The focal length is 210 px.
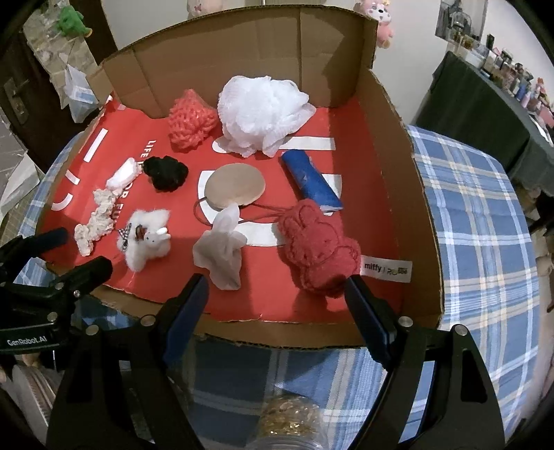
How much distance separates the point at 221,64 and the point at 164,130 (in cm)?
12.4

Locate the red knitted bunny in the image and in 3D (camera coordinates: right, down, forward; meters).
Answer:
[319,249], at (0.027, 0.018, 0.131)

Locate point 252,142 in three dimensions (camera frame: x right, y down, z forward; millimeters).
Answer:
(-21, -75, 194)

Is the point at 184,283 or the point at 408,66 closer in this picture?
the point at 184,283

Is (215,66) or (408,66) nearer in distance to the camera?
(215,66)

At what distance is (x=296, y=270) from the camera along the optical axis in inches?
6.19

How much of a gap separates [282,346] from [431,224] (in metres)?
0.101

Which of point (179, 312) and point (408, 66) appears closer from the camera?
point (179, 312)

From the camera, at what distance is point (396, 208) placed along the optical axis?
13.2 cm

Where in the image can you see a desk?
[485,214]

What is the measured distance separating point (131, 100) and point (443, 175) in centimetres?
44.6

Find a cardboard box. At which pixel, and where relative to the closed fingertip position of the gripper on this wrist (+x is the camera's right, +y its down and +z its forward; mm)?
(412, 194), offset (82, -53, -19)

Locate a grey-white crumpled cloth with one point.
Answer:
(222, 252)

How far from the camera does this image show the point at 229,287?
146mm

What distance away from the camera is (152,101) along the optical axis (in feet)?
0.810

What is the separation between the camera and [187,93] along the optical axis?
202 mm

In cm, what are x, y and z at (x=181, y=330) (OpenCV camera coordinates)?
(-3.8, 4.5, 7.4)

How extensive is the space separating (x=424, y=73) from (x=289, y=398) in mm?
1338

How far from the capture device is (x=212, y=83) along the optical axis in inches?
9.02

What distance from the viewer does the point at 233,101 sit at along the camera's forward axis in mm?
176

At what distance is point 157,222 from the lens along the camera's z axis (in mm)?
168
